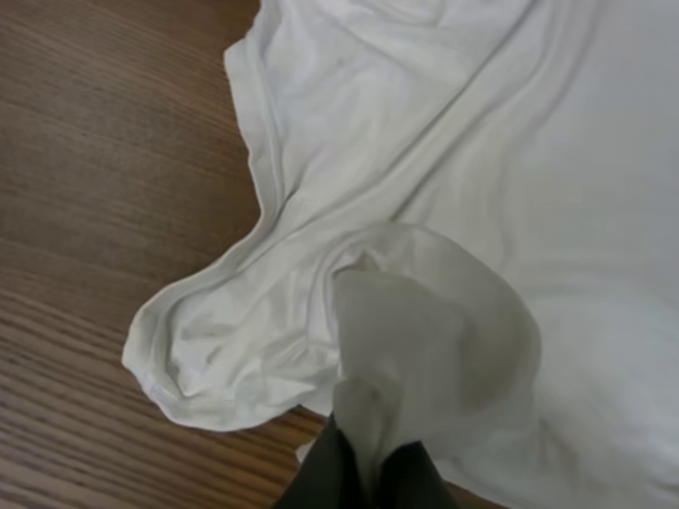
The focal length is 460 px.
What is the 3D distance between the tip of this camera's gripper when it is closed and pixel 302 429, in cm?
18.4

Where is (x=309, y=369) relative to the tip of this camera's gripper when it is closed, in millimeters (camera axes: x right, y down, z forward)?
(-21, 23, 134)

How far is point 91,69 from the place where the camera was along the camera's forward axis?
0.832 ft

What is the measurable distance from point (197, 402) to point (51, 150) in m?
0.153

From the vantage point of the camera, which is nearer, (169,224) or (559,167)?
(169,224)

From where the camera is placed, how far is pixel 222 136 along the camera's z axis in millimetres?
261

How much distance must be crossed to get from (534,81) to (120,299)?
0.910 feet

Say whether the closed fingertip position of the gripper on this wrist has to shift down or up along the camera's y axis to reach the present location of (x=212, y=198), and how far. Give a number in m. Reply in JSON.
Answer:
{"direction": "up", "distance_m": 0.065}

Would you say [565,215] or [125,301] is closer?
[125,301]

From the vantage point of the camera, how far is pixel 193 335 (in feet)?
0.829

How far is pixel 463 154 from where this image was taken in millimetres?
277

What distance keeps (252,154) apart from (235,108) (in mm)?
28

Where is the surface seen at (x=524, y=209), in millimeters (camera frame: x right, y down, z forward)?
(116, -28, 282)

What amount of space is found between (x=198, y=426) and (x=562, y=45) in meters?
0.318

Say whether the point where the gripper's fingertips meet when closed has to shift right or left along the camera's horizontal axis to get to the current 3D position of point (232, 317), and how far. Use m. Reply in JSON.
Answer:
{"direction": "left", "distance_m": 0.064}

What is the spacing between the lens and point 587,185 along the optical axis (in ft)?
0.942

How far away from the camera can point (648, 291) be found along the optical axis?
0.292 meters

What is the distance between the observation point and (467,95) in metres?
0.278

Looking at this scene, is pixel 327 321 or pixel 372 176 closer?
pixel 327 321

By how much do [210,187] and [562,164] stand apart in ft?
0.712

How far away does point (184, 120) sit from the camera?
259 mm

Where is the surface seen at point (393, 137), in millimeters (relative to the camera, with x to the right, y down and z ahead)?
(33, -70, 272)

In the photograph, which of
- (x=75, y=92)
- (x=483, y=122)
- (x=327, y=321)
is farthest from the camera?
(x=483, y=122)

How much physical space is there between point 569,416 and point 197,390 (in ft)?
0.746

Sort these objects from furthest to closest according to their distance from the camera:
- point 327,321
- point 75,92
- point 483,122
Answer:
point 483,122, point 75,92, point 327,321

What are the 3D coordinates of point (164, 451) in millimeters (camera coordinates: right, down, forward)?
(-95, 107, 256)

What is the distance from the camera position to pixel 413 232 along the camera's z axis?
26.0cm
